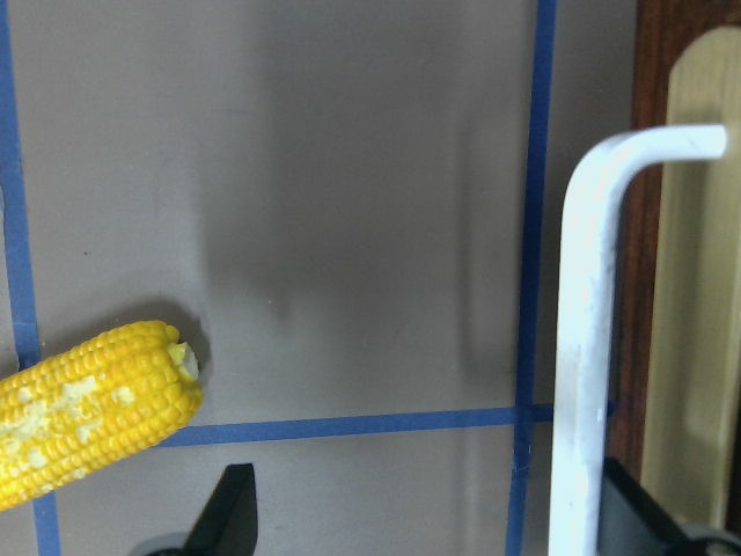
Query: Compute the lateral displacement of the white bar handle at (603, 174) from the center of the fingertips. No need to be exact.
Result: 4 cm right.
